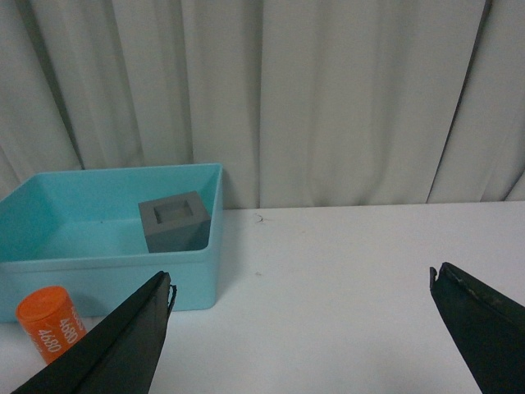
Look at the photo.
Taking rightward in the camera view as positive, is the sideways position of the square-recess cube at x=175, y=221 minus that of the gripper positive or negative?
negative

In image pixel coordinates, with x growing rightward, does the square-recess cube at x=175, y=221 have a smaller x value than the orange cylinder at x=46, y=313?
no

